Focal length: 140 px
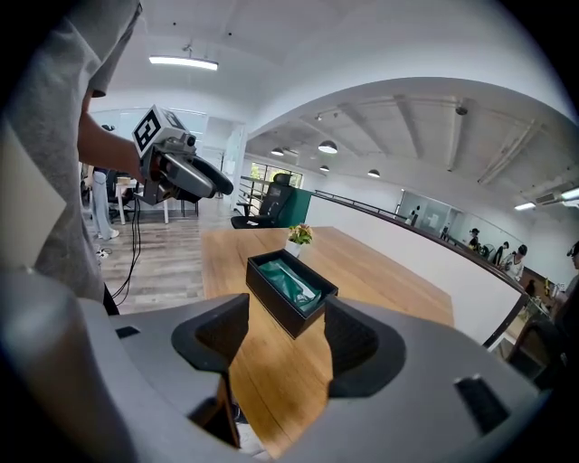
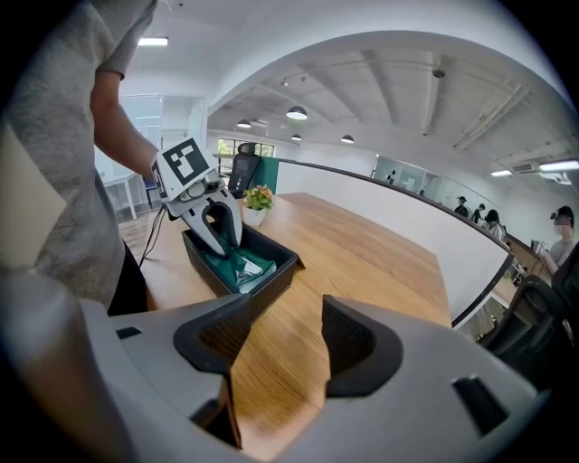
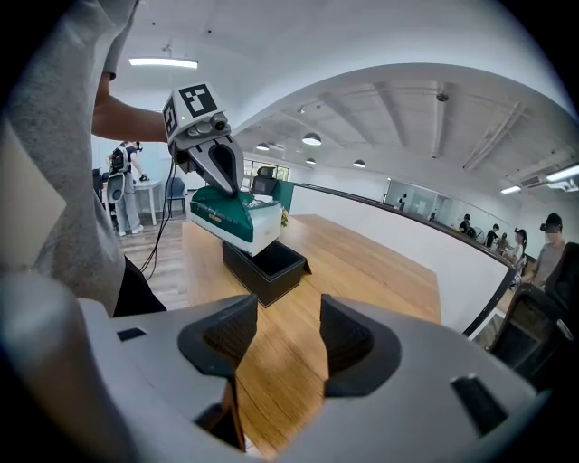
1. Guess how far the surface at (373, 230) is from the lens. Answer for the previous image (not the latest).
0.65 m
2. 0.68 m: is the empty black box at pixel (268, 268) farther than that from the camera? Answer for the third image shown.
Nope
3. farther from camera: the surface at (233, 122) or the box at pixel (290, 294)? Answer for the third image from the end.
The surface at (233, 122)
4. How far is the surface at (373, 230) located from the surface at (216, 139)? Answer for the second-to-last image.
5.69 m
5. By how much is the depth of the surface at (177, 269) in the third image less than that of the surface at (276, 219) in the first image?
0.61 m
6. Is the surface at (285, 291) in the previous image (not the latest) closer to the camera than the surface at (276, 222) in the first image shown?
Yep
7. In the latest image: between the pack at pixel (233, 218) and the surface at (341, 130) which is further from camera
The surface at (341, 130)
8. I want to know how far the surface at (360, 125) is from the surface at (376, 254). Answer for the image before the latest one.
6.34 m
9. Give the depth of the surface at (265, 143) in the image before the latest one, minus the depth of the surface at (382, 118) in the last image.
2.17 m
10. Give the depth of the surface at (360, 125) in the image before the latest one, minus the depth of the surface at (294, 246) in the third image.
3.79 m
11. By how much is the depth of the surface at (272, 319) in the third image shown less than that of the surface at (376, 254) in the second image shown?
0.20 m
